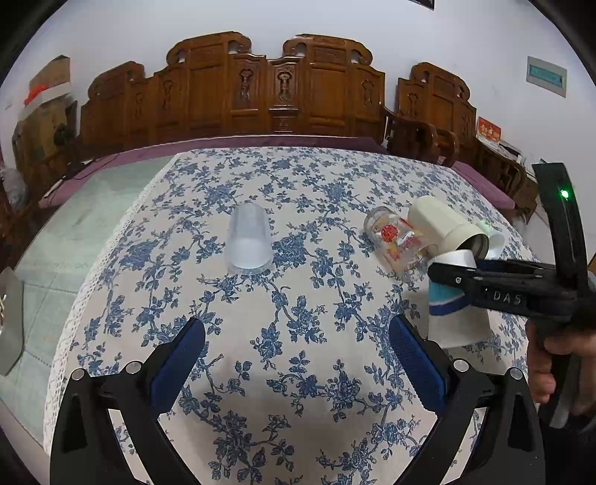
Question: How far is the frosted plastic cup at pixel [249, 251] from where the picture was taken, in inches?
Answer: Approx. 10.4 inches

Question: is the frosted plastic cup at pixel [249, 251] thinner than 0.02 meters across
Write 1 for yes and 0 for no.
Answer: 0

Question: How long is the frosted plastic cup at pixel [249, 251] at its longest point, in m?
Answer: Approx. 0.096 meters

